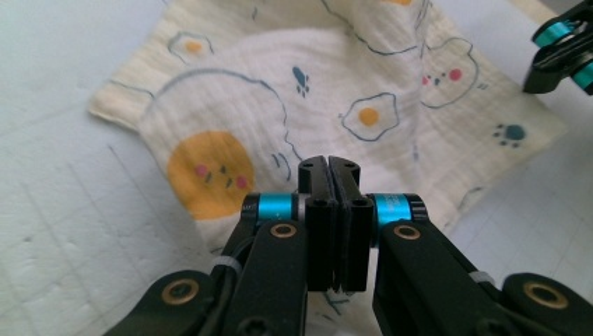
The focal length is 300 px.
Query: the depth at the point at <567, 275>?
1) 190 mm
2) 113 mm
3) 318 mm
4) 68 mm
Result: 1
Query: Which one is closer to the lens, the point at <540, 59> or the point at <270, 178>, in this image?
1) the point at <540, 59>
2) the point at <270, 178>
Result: 2
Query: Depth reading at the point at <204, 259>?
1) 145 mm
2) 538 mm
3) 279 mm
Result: 1
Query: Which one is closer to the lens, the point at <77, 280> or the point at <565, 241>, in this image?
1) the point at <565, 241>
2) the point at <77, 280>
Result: 2
